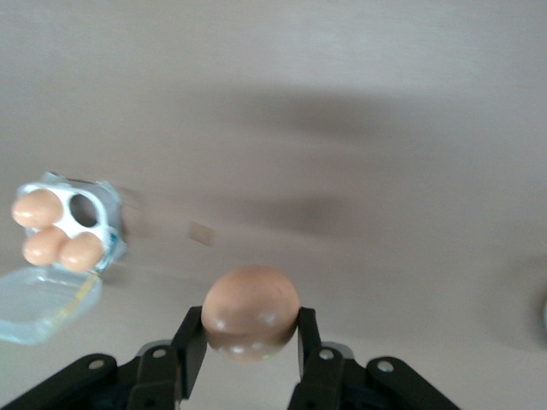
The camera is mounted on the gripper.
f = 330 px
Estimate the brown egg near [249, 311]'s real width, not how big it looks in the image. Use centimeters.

4

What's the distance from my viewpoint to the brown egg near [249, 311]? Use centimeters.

14

